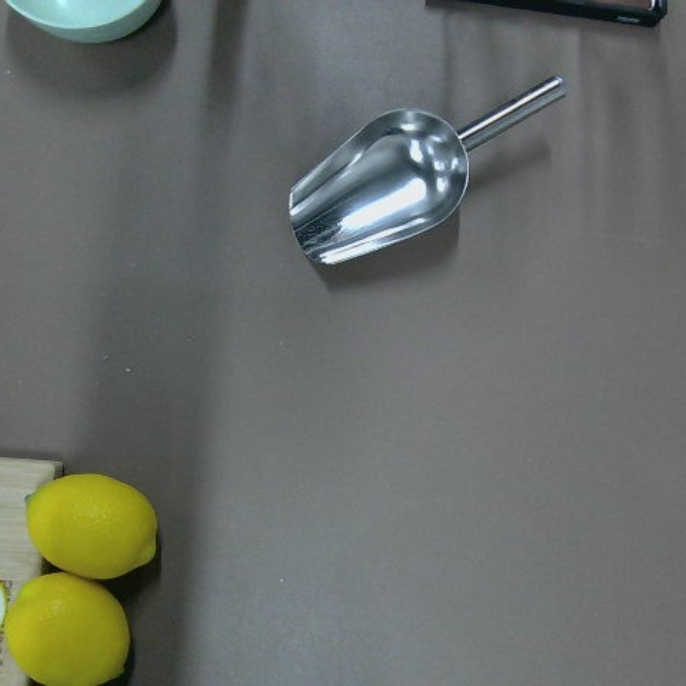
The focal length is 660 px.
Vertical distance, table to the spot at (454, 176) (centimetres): 3.9
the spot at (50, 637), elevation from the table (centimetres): 6.2
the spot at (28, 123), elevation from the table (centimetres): 0.0
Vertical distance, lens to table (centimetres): 52.4
